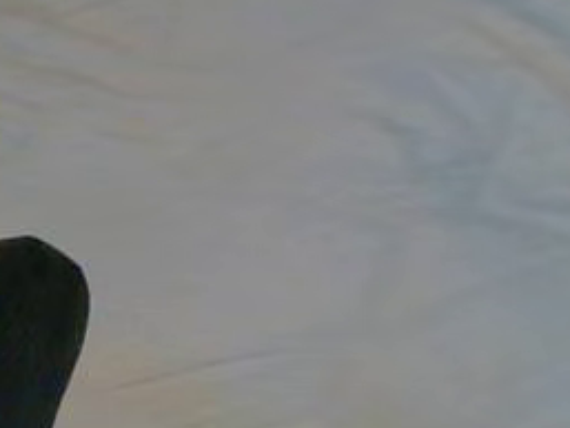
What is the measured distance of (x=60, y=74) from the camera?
0.506 metres

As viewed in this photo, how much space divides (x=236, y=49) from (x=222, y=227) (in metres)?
0.133

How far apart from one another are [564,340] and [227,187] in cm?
16.5

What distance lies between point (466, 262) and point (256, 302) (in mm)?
84

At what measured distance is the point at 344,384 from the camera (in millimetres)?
324

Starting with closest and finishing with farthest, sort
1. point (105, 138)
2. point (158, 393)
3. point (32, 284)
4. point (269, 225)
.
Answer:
point (32, 284), point (158, 393), point (269, 225), point (105, 138)

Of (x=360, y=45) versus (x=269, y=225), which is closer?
(x=269, y=225)

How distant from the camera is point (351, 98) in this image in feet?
1.434

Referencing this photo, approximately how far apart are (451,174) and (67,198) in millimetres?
179

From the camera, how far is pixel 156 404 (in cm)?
33.3

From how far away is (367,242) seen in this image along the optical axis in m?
0.370

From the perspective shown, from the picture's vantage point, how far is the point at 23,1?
1.881ft

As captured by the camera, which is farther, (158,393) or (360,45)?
(360,45)

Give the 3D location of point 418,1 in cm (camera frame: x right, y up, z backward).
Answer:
(7.0, 11.2, -48.3)

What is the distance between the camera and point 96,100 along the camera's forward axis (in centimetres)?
48.0

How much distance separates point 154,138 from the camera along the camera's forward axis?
1.469 ft

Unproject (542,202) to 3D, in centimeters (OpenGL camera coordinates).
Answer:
(10.4, 0.4, -36.7)

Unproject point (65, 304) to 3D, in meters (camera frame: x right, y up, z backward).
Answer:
(-0.024, -0.010, -0.097)

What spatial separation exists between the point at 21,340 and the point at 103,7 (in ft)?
1.615

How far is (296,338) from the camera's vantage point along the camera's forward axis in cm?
34.2

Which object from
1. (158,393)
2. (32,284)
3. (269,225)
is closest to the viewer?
(32,284)

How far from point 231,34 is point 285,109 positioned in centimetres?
7.9

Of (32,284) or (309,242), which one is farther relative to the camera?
(309,242)
